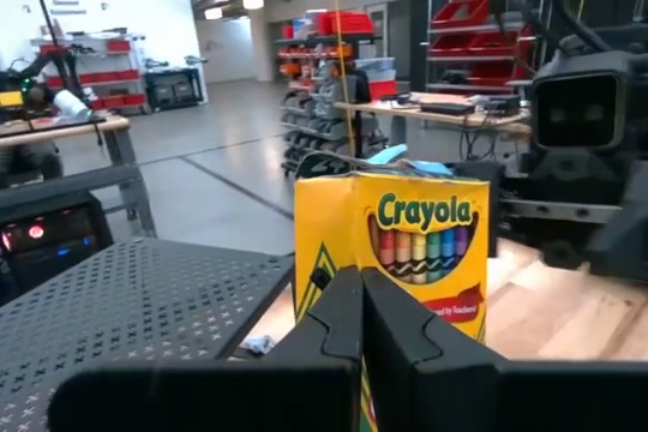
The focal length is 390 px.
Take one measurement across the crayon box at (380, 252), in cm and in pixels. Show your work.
True size ≈ 6.8 cm
Edges: (296, 249), (487, 257)
Size in the image = √((487 − 296)² + (257 − 249)²) = 191 px
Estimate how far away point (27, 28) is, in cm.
379.8
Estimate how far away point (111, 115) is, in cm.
245.4
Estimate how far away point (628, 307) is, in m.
0.48
